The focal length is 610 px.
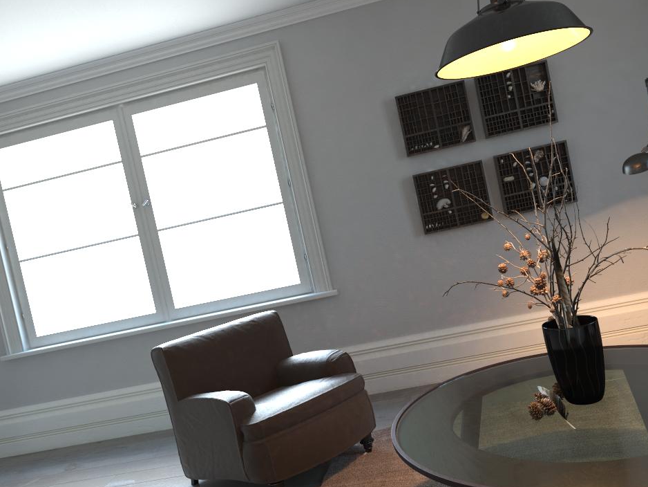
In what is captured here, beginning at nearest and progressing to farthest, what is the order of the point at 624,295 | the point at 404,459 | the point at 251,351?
the point at 404,459, the point at 251,351, the point at 624,295

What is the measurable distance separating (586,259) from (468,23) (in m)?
2.68

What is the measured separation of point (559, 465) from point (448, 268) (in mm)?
2632

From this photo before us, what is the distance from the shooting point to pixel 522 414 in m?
2.06

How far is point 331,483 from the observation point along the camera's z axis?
2.97m

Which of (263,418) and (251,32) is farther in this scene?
(251,32)

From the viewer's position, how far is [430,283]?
168 inches

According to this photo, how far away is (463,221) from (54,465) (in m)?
3.30

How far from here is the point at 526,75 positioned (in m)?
4.02

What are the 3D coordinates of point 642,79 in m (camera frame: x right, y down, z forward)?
(2.07, -1.06, 4.00)

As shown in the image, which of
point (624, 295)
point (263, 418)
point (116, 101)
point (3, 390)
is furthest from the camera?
point (3, 390)

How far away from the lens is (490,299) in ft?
13.8

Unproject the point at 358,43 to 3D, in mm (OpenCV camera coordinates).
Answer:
(240, -1377, 4219)

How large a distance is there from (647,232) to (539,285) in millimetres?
2538

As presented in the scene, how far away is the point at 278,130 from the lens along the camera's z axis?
14.4 ft

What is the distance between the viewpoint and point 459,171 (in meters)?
4.16

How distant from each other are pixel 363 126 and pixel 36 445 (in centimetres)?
345

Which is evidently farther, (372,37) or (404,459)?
(372,37)

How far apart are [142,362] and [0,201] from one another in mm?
1662

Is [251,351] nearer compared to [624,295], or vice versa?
[251,351]

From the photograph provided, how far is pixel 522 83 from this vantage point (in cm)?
408

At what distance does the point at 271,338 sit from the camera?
3654mm

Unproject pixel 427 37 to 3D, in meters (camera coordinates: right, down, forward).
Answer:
(0.71, -1.39, 4.16)
